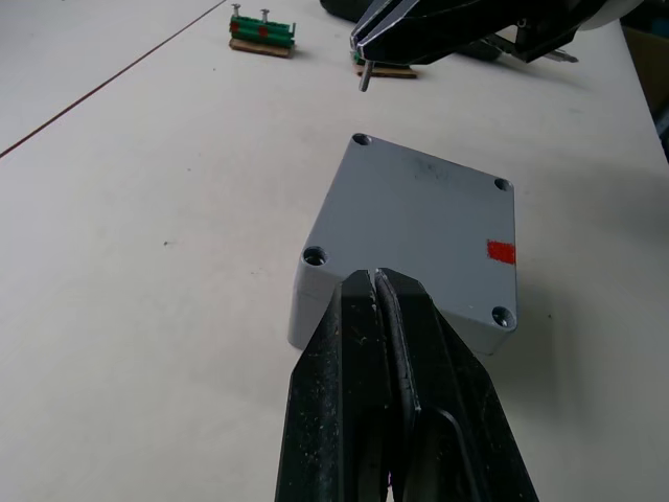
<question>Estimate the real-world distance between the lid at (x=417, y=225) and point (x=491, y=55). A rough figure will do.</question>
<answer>297mm</answer>
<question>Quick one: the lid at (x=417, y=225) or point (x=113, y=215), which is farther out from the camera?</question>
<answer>point (x=113, y=215)</answer>
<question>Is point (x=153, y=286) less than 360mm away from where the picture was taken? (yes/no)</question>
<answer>yes</answer>
